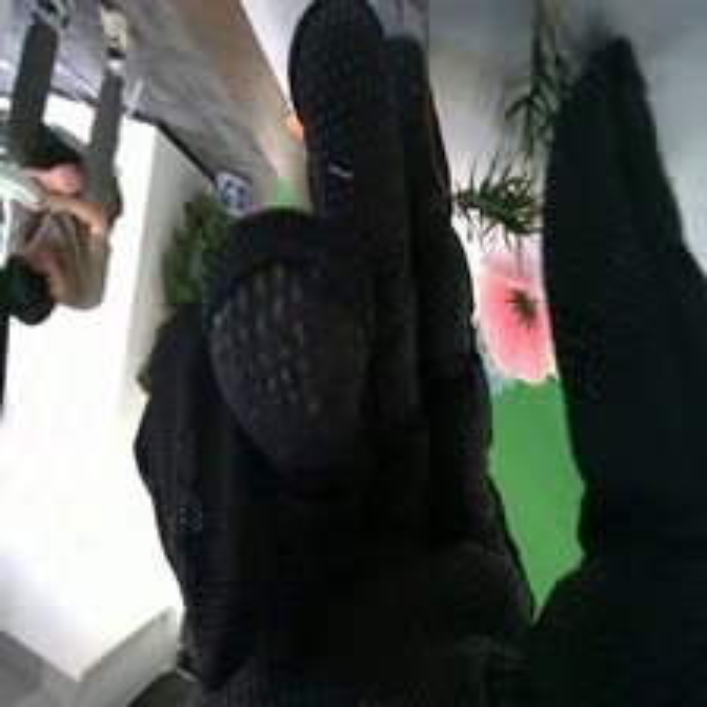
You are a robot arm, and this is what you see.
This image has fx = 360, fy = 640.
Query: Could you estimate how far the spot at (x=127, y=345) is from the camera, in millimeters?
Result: 2515 mm
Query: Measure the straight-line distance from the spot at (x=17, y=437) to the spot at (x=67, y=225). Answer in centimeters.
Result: 134.8 cm
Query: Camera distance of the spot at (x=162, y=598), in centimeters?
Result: 309.0 cm
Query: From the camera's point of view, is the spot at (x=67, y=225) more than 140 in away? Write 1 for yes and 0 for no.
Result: 0
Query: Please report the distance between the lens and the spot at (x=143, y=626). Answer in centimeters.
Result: 293.0 cm
